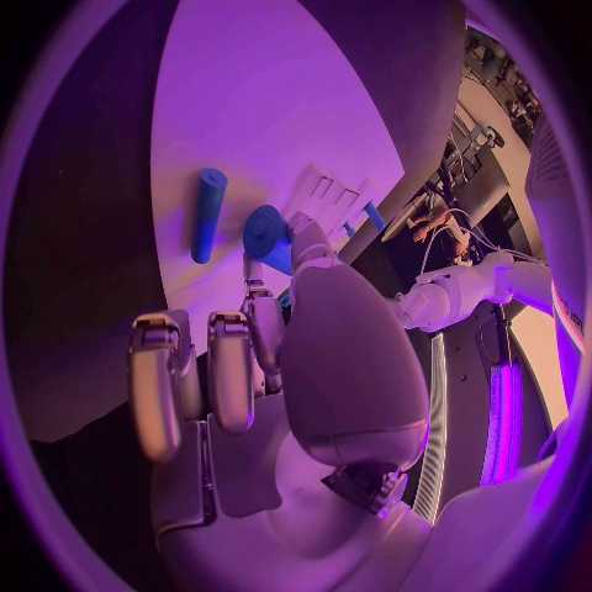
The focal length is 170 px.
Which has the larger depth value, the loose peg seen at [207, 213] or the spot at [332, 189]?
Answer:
The spot at [332, 189].
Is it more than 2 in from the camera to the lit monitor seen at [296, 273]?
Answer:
No lit monitor visible.
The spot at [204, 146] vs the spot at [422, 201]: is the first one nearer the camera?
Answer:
Yes.
